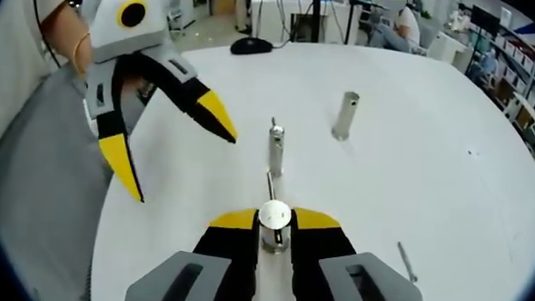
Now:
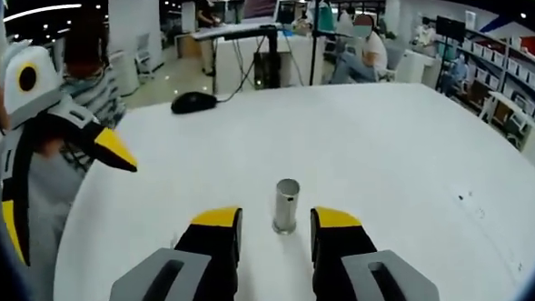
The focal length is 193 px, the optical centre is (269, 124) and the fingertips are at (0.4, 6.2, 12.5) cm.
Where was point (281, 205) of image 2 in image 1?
[345, 108]
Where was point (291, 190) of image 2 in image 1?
[354, 97]
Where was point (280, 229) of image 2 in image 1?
[338, 135]
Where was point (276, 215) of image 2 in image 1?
[338, 120]
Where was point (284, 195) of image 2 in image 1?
[350, 99]
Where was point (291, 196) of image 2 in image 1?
[354, 101]
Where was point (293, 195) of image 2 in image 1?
[356, 100]
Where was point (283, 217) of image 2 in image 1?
[345, 122]
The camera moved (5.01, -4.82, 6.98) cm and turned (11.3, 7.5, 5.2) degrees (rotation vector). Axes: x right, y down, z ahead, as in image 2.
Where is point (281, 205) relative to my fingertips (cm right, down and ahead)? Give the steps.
Same point in image 1: (345, 108)
Lens distortion: too large to triangulate
Depth ~ 15.4 cm
Right of the camera ~ 1.0 cm
Down from the camera ~ 6.9 cm
From the fingertips = (right, down, depth) - fingertips = (1.0, 6.9, 15.4) - (0.4, 6.2, 12.5) = (0.6, 0.7, 2.9) cm
Between the fingers? no
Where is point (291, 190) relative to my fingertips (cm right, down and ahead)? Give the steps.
Same point in image 1: (354, 97)
Lens distortion: too large to triangulate
Depth ~ 14.8 cm
Right of the camera ~ 1.7 cm
Down from the camera ~ 5.3 cm
From the fingertips = (right, down, depth) - fingertips = (1.7, 5.3, 14.8) - (0.4, 6.2, 12.5) = (1.3, -0.9, 2.3) cm
Between the fingers? no
